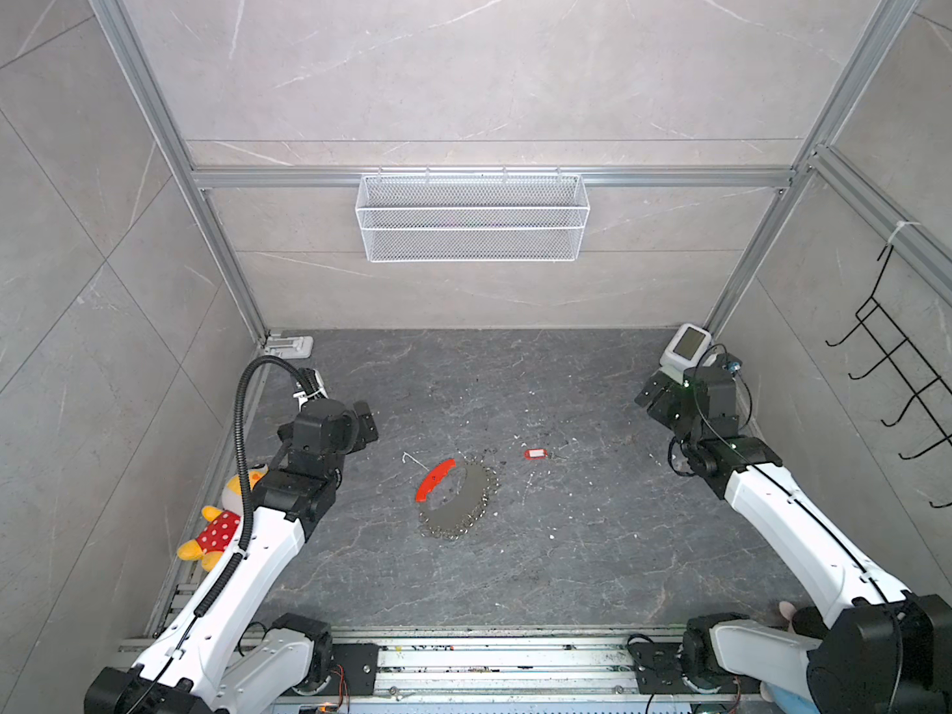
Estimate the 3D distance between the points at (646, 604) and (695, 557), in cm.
13.6
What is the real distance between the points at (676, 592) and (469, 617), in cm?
36.6
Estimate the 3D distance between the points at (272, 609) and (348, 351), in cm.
59.6
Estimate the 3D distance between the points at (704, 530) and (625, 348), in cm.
47.6
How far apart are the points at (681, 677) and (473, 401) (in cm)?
62.8
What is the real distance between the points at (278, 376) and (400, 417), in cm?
32.4
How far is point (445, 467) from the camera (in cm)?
97.3
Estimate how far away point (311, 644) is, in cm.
64.1
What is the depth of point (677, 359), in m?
1.130
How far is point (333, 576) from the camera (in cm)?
84.5
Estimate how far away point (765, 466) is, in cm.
56.2
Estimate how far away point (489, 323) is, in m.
1.272
